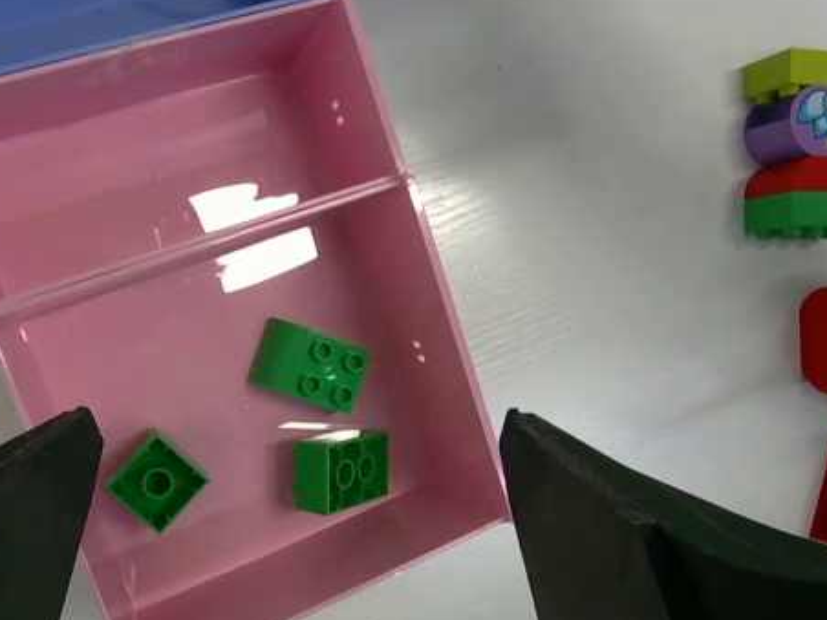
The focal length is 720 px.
Question: In gripper-forward terms, how far away is the green studded block at pixel (791, 214) from the tips? Answer in a sentence.
Answer: The green studded block at pixel (791, 214) lies ahead of the gripper tips, along the gripper axis, by 21.6 cm.

Question: Is the lego at pixel (158, 485) less than 9.7 cm from where the fingers end?
Answer: no

Question: does the green brick at pixel (304, 364) fall within 8 cm of gripper tips
Answer: no

Question: How far left/right must the TCP travel to sit in line with the green studded block at pixel (791, 214)? Answer in a sentence.
Answer: For the fingers to line up with the green studded block at pixel (791, 214), the hand should shift 26.0 cm right.

